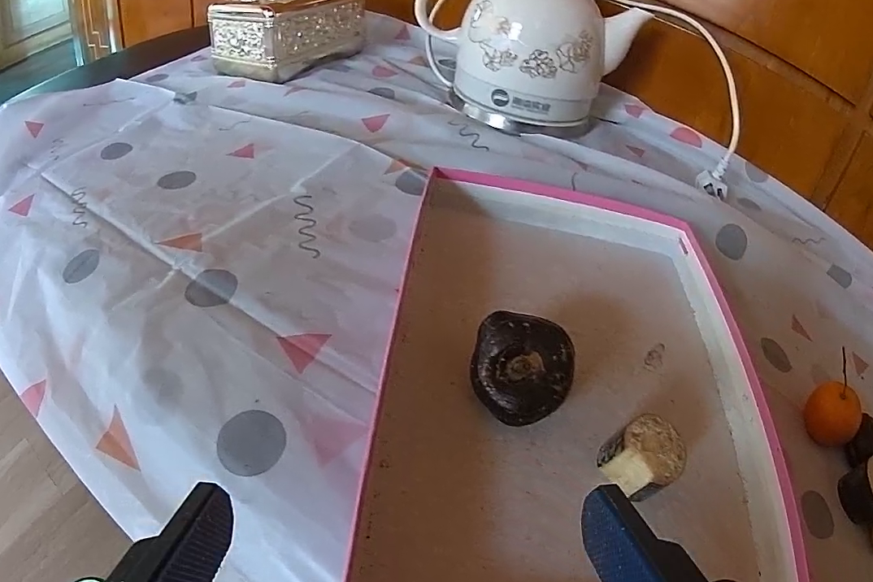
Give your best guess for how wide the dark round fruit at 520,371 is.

Approximately 4.5 centimetres.

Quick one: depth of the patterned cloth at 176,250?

Approximately 27.9 centimetres.

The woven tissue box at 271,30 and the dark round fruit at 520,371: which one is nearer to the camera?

The dark round fruit.

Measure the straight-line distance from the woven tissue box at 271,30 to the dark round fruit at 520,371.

Approximately 46.1 centimetres.

